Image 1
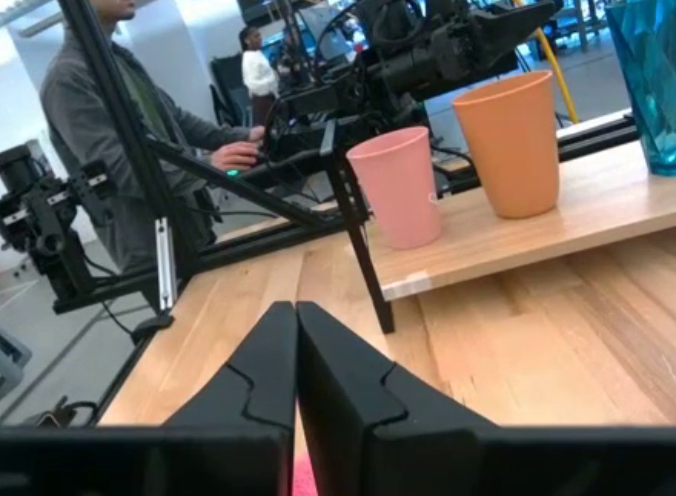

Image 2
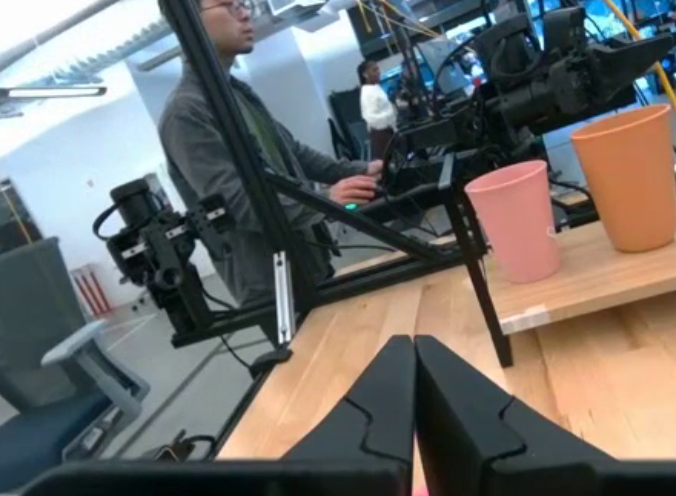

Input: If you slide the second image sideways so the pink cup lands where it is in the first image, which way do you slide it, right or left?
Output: Left
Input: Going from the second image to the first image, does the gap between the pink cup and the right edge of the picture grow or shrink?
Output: Grow
